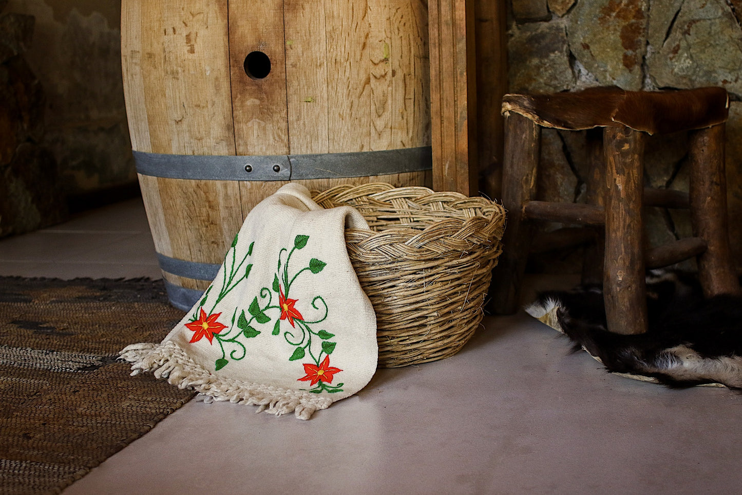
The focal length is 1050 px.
The cream embroidered blanket is approximately 0.43 meters in width.
The real width of the rustic wooden log leg at pixel (624, 233) is roughly 0.07 meters.
The estimate for the length of the woven basket rim is 0.40 meters.
The physical length of the rustic wooden log leg at pixel (624, 233) comes to roughly 0.40 meters.
Judging by eye, the rustic wooden log leg at pixel (624, 233) is 2.02 meters from the camera.
